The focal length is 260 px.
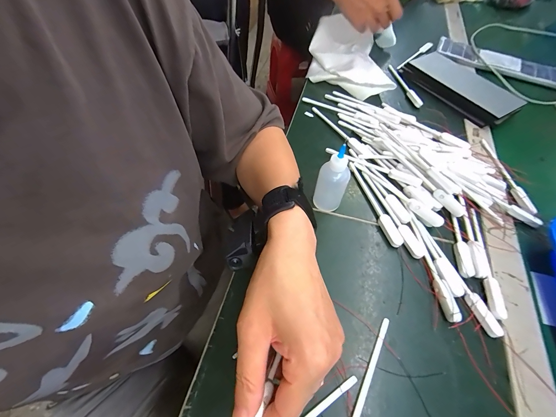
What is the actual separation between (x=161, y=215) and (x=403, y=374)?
0.931ft

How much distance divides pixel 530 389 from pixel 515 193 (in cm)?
24.5

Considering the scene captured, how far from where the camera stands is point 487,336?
0.271 metres

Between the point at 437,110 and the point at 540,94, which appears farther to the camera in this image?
the point at 540,94

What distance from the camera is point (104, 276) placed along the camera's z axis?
0.211 m

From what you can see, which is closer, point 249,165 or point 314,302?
point 314,302

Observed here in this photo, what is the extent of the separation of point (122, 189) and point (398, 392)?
311 millimetres

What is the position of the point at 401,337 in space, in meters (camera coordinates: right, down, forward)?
(0.131, 0.137, 0.271)

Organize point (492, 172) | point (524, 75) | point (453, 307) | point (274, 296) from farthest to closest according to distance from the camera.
point (524, 75), point (492, 172), point (453, 307), point (274, 296)

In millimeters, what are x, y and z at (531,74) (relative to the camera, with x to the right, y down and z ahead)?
(512, -270, 515)

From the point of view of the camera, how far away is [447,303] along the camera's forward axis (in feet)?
0.911

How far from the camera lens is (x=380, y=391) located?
0.812 feet

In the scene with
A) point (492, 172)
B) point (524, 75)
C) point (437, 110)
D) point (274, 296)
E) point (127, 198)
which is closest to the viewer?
point (274, 296)

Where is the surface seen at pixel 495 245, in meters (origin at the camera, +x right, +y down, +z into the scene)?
(0.279, 0.047, 0.327)

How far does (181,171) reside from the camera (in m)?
0.255

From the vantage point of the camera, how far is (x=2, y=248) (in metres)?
0.152

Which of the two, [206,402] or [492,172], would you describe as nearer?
[206,402]

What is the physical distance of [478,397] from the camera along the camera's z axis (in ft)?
0.801

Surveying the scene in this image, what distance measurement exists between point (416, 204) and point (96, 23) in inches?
14.44

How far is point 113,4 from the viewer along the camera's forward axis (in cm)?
17.2

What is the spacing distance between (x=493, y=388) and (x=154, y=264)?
1.155ft

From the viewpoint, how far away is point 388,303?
0.291 m
